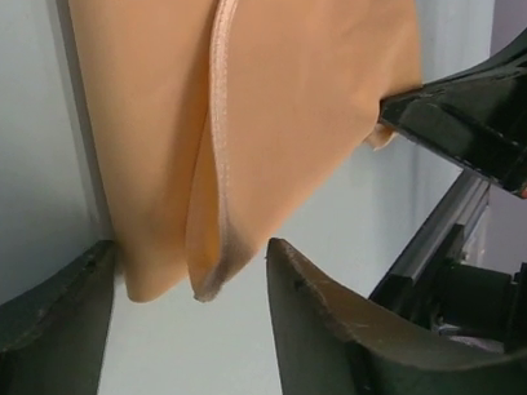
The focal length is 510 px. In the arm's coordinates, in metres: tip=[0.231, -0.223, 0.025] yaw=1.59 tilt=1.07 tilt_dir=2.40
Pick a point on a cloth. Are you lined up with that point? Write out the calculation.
Cloth: pixel (244, 18)
Spot straight below the gripper: (161, 245)
Offset right in the image ≈ 0.046 m
Offset up in the image ≈ 0.071 m
Image right, in the arm's axes = (cos(yaw), sin(yaw)) = (cos(1.59), sin(1.59)) = (-0.019, 1.000)
Image up, in the arm's axes = (-sin(yaw), cos(yaw)) = (-1.000, -0.019)
Move = offset right * image right + offset up * image up = 0.046 * (-0.019, 1.000) + 0.071 * (-1.000, -0.019) = (-0.072, 0.045) m
Goal = tip + move = (0.231, -0.223) + (-0.072, 0.045) = (0.159, -0.178) m
Length of the move = sqrt((-0.072)^2 + 0.045^2) = 0.085 m
Lined up (within 0.02 m)? 0.085 >= 0.02, so no
